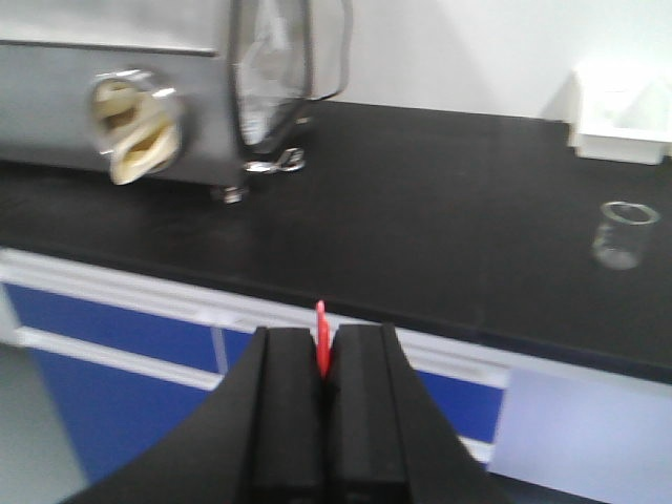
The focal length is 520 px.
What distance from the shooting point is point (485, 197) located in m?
0.840

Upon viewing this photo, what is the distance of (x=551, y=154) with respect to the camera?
3.221 feet

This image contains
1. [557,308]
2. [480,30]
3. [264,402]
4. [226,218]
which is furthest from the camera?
[480,30]

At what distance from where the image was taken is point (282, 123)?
38.96 inches

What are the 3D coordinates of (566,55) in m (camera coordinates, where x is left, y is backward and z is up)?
(-0.505, -1.085, 0.362)

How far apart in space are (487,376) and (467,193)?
0.318m

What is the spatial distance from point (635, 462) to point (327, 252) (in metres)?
0.873

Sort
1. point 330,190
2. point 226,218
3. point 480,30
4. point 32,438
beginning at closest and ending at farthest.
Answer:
point 226,218 < point 330,190 < point 480,30 < point 32,438

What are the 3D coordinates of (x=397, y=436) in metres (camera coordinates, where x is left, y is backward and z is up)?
(-0.012, -0.082, -0.032)

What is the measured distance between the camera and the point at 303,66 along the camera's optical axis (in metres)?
1.095

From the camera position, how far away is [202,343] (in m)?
0.786

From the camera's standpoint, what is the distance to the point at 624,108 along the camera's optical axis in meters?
1.073

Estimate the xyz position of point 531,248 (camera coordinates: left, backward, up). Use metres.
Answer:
(-0.286, -0.715, -0.026)

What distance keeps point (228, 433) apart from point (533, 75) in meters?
1.198

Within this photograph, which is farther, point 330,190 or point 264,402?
point 330,190

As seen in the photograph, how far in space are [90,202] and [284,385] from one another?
2.758 feet

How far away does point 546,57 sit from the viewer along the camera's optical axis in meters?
1.098

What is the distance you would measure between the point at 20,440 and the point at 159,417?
2.320 feet

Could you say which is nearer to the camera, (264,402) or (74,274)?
(264,402)

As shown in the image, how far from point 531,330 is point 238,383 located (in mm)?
550

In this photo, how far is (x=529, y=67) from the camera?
1.117m

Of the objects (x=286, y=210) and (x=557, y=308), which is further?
(x=286, y=210)

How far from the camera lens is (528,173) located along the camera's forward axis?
35.87 inches
